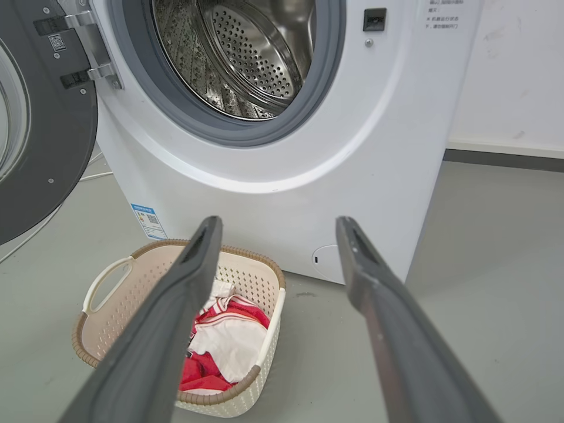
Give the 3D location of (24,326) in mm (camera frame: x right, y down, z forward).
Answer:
(-566, 255, 606)

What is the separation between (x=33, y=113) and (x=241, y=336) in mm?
464

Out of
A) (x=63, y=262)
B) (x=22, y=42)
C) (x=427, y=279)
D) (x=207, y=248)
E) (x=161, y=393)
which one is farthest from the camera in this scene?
(x=63, y=262)

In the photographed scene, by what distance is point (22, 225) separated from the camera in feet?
1.474

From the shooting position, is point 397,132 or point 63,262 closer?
point 397,132

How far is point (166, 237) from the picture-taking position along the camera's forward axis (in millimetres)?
703

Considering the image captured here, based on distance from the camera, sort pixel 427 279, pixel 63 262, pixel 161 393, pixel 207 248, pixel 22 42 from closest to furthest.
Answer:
pixel 161 393 < pixel 207 248 < pixel 22 42 < pixel 427 279 < pixel 63 262

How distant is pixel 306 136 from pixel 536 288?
565mm

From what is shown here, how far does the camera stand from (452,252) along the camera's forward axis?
0.668 m

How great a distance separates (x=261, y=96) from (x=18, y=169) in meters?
0.574

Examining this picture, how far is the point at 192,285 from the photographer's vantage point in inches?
3.30

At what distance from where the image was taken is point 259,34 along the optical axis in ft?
2.323

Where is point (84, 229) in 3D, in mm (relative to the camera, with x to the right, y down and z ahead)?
(-597, 54, 854)

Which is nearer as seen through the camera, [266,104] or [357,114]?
[357,114]

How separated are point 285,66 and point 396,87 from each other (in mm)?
487

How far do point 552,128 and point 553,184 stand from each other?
0.504 feet

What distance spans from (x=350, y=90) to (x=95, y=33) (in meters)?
0.396

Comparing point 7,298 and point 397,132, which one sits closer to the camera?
point 397,132

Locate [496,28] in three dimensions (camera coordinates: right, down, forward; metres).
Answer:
(0.529, -0.452, 0.706)

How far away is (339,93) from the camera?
36.9 cm

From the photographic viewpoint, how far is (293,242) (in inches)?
21.80

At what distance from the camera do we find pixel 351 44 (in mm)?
330

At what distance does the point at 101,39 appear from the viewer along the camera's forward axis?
436 mm
